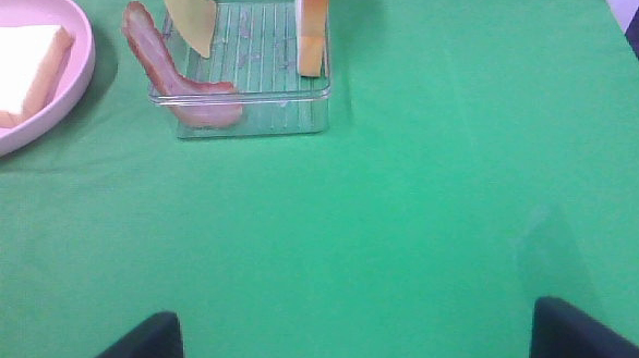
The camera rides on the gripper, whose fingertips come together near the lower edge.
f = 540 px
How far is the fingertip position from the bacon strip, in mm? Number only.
339
